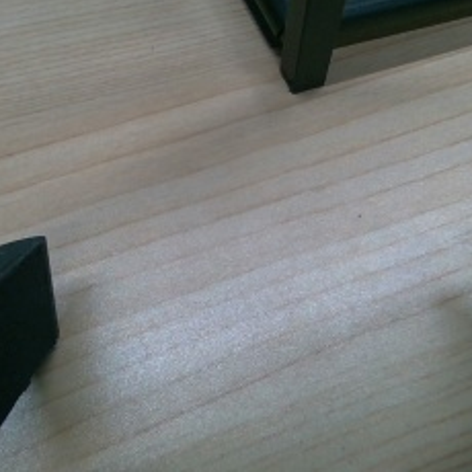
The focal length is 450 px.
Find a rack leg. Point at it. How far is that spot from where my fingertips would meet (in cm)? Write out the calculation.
Where the fingertips would meet: at (262, 251), depth ~ 11.2 cm
Rack leg: at (312, 35), depth ~ 9.2 cm
Forward = object depth - fingertip depth = 9.2 - 11.2 = -2.0 cm
Right of the fingertips ~ 0.9 cm
Down from the fingertips ~ -4.6 cm
Straight-line distance = sqrt(forward**2 + right**2 + down**2) = sqrt((-2.0)**2 + 0.9**2 + (-4.6)**2) = 5.1 cm
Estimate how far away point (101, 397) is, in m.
0.077
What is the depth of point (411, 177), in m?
0.097
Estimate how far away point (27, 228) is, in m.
0.090
